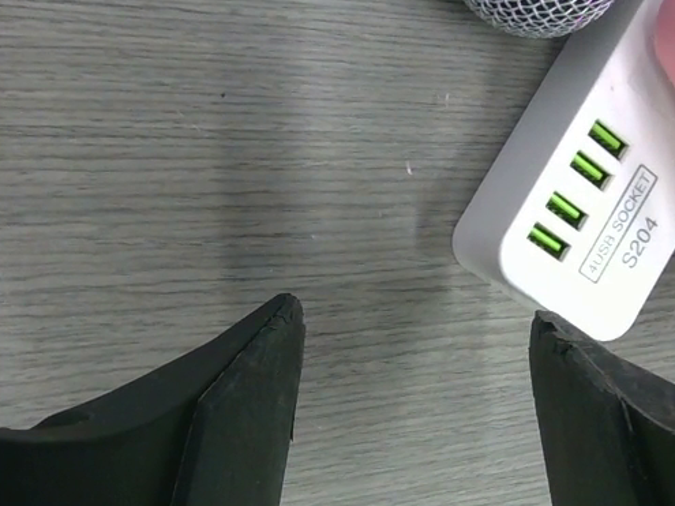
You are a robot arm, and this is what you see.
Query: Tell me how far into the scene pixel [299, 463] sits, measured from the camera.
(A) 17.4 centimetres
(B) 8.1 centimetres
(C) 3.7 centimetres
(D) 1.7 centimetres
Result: A
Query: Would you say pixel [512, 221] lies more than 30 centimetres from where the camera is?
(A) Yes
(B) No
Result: B
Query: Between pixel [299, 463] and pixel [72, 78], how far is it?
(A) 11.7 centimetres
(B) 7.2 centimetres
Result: A
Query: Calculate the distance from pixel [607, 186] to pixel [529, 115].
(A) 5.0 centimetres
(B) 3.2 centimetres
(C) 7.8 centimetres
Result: B
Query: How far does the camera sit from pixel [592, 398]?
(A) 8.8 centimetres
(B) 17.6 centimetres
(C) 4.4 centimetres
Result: A
